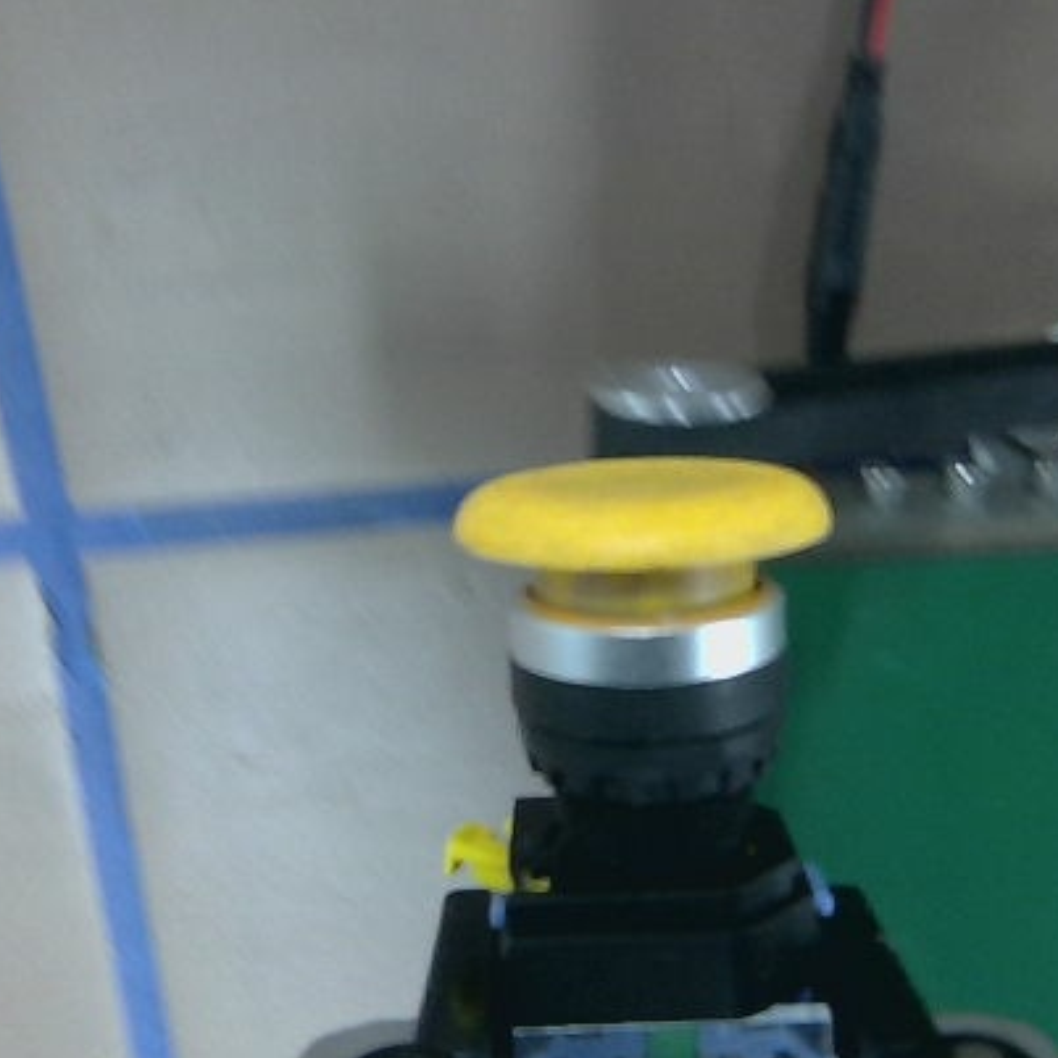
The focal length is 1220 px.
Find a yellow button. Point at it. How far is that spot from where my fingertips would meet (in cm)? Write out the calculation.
Where the fingertips would meet: at (649, 961), depth ≈ 16.0 cm
Yellow button: at (619, 511), depth ≈ 13.4 cm
Ahead = object depth - fingertip depth = 13.4 - 16.0 = -2.6 cm
Right of the fingertips ≈ -0.5 cm
Down from the fingertips ≈ -5.9 cm
Distance = √(ahead² + right² + down²) = √((-2.6)² + (-0.5)² + (-5.9)²) = 6.5 cm
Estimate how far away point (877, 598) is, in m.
0.195
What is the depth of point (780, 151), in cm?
24.0
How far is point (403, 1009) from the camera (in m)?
0.302
